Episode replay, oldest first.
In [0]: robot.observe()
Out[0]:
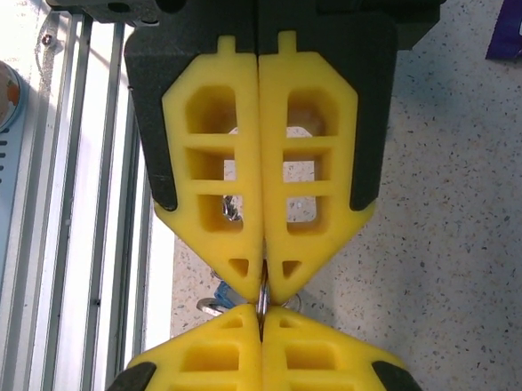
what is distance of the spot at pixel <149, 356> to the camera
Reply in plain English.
Looks like 7 cm.
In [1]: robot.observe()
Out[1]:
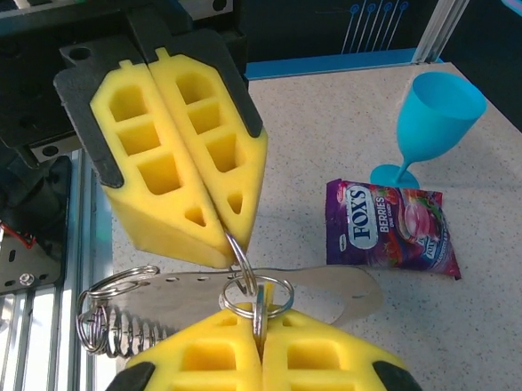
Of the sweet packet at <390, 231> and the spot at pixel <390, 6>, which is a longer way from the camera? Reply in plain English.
The spot at pixel <390, 6> sits farther back.
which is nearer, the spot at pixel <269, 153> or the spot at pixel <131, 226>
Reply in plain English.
I'd say the spot at pixel <131, 226>.
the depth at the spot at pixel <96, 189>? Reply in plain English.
I'd say 48 cm.
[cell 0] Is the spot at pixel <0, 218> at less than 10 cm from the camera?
No
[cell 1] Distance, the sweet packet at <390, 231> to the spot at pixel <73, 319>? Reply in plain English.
They're about 38 cm apart.
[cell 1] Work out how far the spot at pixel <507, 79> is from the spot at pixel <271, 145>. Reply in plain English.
Roughly 47 cm in a straight line.
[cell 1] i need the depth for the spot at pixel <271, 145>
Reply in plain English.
56 cm, roughly.
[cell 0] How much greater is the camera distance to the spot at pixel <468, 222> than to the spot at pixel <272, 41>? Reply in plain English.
The spot at pixel <468, 222> is farther by 20 cm.
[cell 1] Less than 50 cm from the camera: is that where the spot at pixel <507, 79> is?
No
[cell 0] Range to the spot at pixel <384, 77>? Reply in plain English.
Close to 7 cm.
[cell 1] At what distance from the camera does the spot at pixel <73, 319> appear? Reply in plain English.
It's about 38 cm away.
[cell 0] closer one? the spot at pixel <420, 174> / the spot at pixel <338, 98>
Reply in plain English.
Looks like the spot at pixel <338, 98>.
